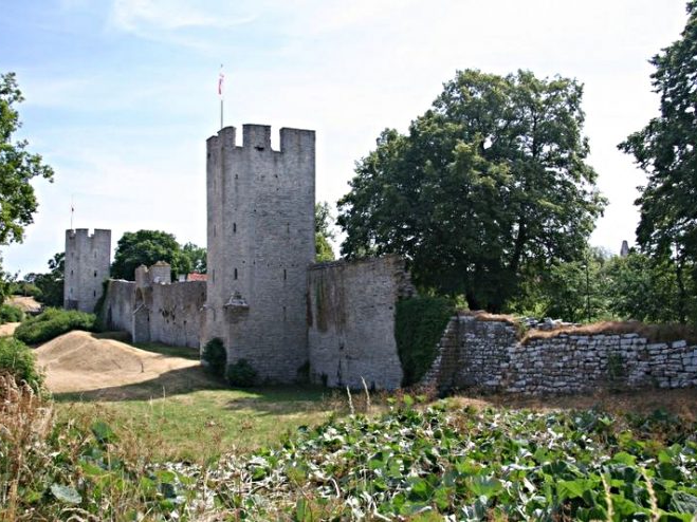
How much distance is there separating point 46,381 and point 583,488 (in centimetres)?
2079

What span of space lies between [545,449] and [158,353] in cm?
2580

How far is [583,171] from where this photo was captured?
23.1 m

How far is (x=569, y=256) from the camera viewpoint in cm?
2266

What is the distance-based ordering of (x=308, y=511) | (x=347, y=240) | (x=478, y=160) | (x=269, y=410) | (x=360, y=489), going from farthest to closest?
(x=347, y=240)
(x=478, y=160)
(x=269, y=410)
(x=360, y=489)
(x=308, y=511)

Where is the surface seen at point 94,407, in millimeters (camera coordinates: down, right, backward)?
(2005, -3475, -9586)

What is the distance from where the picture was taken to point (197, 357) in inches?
1157

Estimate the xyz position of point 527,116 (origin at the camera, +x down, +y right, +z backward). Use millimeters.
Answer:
(-4736, 5863, -23101)

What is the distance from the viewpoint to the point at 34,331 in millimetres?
38875

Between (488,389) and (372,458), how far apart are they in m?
9.79

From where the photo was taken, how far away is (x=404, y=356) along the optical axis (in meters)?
18.9

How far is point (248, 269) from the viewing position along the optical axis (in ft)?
80.0

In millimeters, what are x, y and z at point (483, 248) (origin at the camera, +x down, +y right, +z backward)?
(-358, 3980, -20693)

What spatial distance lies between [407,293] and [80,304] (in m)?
35.6

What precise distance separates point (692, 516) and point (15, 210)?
2099 centimetres

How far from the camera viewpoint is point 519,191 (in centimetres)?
2083

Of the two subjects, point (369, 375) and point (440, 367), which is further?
point (369, 375)

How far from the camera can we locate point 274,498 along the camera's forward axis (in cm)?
596

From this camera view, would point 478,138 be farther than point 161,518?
Yes

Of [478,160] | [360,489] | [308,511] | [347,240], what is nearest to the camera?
[308,511]

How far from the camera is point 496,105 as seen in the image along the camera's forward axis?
22.9 metres

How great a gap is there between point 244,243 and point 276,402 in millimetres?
7529
